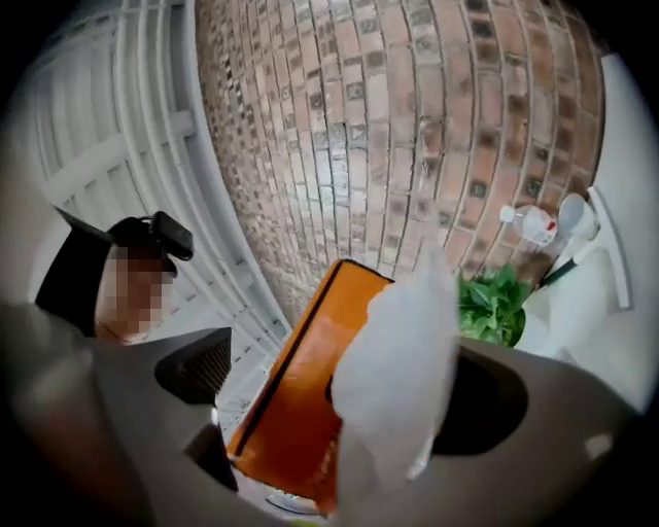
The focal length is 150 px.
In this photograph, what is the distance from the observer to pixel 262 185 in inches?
25.96

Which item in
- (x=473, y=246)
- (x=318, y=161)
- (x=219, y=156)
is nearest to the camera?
(x=473, y=246)

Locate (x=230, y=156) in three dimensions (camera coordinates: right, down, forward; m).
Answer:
(-0.544, -0.567, 0.668)

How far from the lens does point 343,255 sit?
24.54 inches

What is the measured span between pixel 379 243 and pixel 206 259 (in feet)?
4.429

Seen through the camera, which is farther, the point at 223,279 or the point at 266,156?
the point at 223,279

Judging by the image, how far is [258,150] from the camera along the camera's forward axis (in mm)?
536

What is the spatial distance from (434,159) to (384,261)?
1.122 ft

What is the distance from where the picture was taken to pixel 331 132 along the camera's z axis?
355 mm

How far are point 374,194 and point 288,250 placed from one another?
59.0 cm

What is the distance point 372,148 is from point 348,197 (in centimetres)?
15.7

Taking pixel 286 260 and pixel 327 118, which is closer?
pixel 327 118

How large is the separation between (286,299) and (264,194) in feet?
3.248

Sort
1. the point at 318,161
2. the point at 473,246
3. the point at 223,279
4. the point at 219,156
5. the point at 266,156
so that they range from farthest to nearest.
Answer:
1. the point at 223,279
2. the point at 219,156
3. the point at 266,156
4. the point at 318,161
5. the point at 473,246

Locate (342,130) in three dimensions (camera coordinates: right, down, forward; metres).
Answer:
(0.033, -0.344, 0.337)

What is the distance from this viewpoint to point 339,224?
542mm

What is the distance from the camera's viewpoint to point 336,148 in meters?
0.380

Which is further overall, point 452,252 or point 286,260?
point 286,260

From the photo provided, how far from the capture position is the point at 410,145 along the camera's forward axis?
27.8cm

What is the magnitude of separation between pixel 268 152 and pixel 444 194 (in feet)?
2.029

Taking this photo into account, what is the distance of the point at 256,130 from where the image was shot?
0.475 metres

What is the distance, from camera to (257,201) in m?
0.754

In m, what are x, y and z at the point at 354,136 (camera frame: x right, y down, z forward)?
(0.063, -0.318, 0.332)
